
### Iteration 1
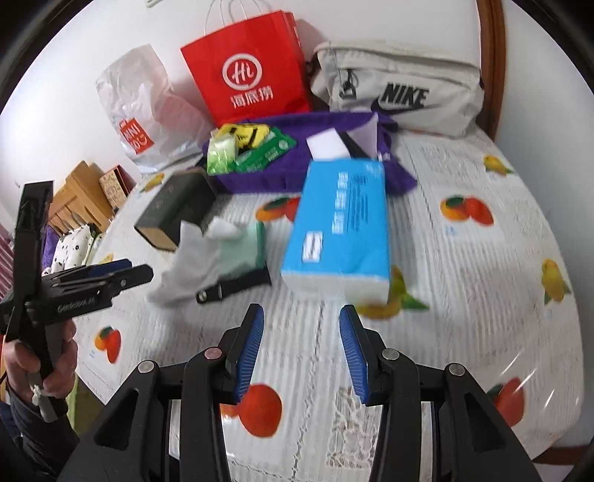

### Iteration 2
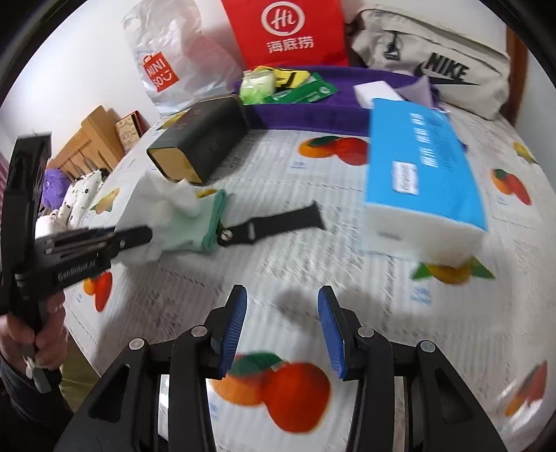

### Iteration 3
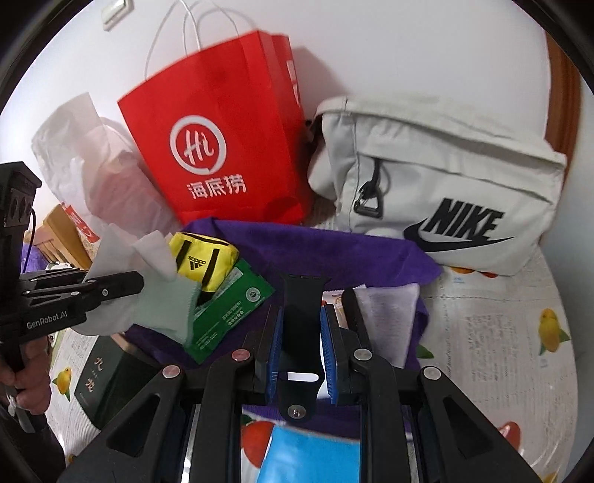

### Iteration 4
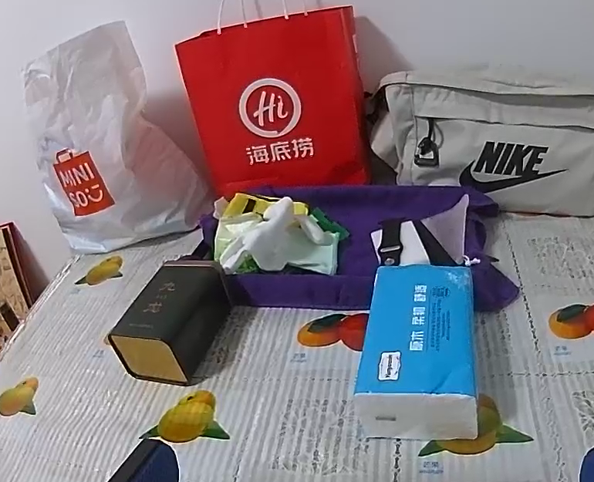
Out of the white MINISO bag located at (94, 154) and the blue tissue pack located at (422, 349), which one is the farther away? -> The white MINISO bag
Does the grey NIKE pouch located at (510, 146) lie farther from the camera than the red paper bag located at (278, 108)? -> No
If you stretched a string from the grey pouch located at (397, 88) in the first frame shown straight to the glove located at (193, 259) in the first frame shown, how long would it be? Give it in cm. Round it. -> 43 cm
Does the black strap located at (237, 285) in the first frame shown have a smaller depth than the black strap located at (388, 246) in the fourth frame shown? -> Yes
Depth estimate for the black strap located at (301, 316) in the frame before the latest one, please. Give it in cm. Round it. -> 12 cm
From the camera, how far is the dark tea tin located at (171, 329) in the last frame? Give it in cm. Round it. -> 42 cm
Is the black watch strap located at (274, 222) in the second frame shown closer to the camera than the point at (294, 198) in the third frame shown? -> Yes
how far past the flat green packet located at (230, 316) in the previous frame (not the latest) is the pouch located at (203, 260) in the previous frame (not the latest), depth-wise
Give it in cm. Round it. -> 4 cm
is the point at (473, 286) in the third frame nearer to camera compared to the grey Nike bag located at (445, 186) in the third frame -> No
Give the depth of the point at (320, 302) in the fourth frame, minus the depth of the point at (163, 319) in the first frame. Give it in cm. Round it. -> 25 cm
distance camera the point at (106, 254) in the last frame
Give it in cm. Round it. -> 71 cm
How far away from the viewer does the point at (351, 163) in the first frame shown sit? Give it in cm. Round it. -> 24 cm
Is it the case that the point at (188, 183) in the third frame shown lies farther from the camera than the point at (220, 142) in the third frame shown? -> Yes
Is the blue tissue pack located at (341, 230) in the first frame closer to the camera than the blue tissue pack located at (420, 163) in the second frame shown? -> No
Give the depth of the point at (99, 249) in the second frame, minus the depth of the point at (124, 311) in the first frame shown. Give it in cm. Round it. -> -15 cm
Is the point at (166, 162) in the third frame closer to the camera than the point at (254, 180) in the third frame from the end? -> No
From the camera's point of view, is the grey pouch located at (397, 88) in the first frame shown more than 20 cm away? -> Yes
